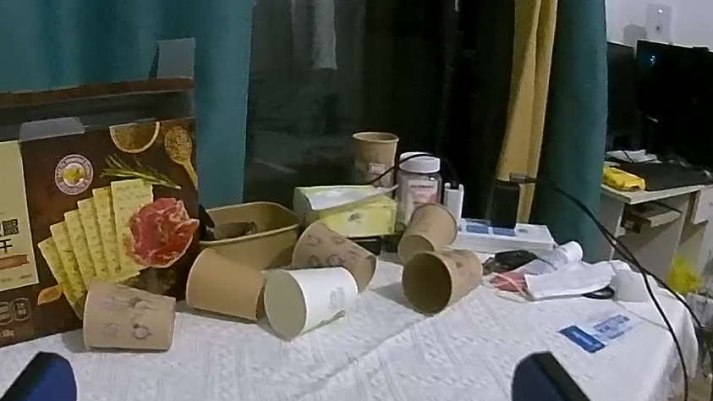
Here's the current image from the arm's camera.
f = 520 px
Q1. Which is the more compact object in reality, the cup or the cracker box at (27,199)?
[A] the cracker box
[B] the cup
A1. B

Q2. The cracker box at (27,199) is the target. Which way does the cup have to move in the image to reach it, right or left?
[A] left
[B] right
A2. A

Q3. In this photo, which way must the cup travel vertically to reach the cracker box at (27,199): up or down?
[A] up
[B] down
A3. A

